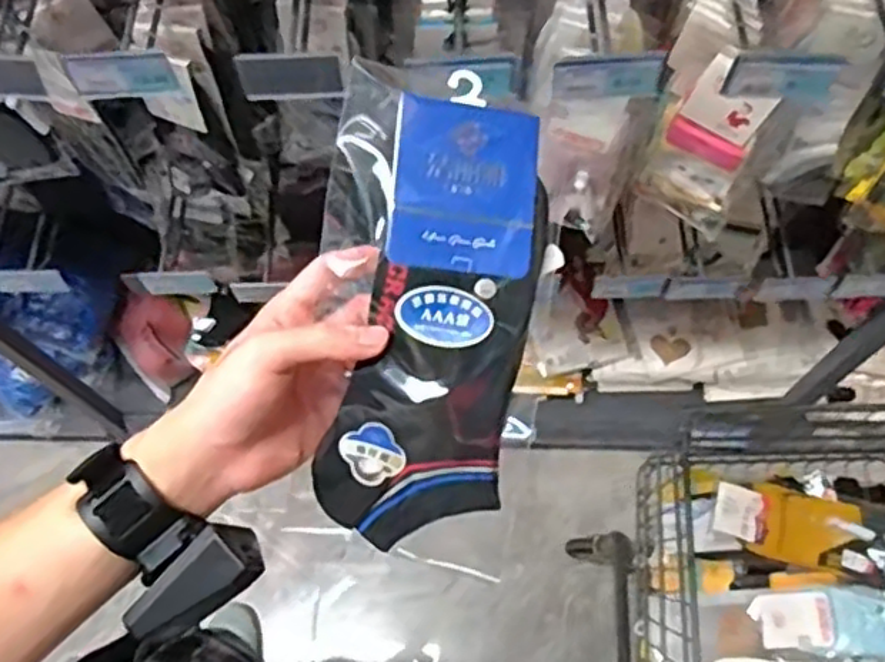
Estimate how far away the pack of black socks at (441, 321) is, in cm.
42.0
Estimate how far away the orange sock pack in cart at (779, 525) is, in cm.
98.5
